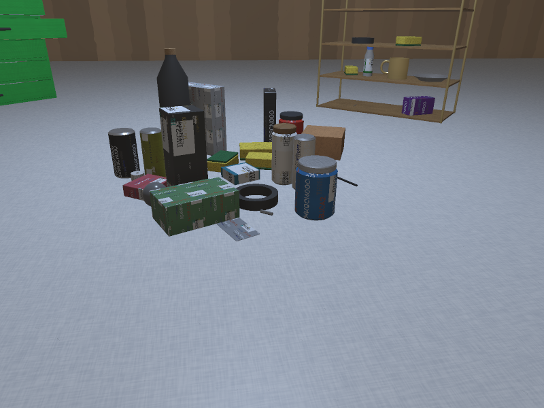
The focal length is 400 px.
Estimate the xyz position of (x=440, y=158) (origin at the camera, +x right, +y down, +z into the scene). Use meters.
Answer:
(0.524, -0.143, 1.253)

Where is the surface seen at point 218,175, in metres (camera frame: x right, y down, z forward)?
(-0.146, -0.079, 1.097)

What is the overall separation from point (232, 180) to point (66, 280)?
1.591 ft

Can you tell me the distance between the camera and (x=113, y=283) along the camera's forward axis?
64.3 cm

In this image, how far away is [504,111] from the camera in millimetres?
1917

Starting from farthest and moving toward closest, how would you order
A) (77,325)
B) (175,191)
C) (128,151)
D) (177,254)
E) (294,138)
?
(128,151)
(294,138)
(175,191)
(177,254)
(77,325)

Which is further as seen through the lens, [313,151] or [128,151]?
[128,151]

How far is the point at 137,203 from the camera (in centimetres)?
92.2

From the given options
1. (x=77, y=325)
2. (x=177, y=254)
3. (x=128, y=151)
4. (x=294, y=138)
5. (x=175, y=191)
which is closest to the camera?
(x=77, y=325)

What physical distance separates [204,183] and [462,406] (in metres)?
0.613

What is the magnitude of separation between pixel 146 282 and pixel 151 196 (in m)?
0.233

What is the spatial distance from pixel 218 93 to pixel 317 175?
536 millimetres

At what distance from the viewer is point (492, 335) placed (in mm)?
544

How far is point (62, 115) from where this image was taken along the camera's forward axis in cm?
175.7

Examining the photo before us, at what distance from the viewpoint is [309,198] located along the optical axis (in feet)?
2.716

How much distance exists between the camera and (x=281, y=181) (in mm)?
1024

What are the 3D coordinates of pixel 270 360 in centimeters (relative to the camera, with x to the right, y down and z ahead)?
(-0.2, 19.5, 50.0)

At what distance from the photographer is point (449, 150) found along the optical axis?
4.356 ft

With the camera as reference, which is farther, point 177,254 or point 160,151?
point 160,151

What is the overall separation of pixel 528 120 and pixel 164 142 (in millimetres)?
1619

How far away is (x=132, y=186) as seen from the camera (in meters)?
0.939

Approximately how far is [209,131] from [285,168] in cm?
33.7

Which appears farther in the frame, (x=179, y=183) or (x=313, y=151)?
(x=313, y=151)
